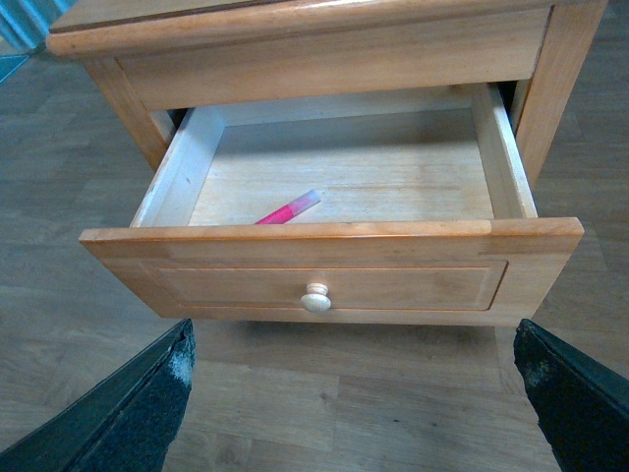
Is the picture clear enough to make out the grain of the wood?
Yes, the image is fairly sharp and evenly lit, so the wood grain shows.
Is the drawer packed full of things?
No, it's nearly empty.
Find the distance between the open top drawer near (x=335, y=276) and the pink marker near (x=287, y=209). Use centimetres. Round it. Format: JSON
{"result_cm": 14}
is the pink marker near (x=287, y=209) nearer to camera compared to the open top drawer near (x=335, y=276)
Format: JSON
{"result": false}
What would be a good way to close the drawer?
Push its front panel gently inward.
